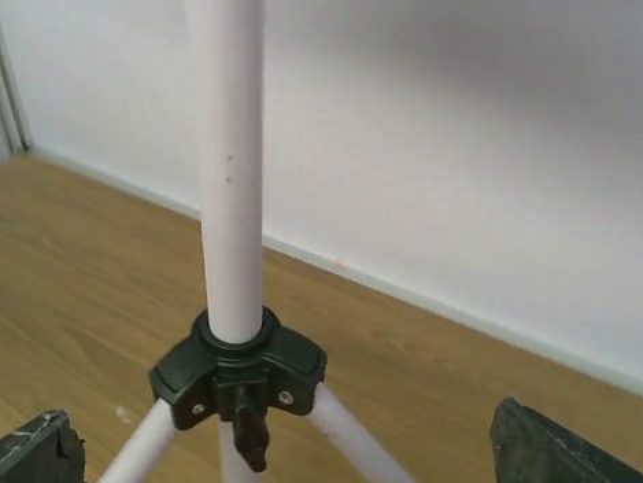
[request] Judge whether point (x=287, y=288) lies more than 300mm away from the camera. True or false?
[reply] true
[request] Judge whether point (x=307, y=438) lies more than 1000mm away from the camera. True or false?
[reply] false
[request] Judge whether point (x=438, y=446) lies more than 200mm away from the camera. True or false?
[reply] true
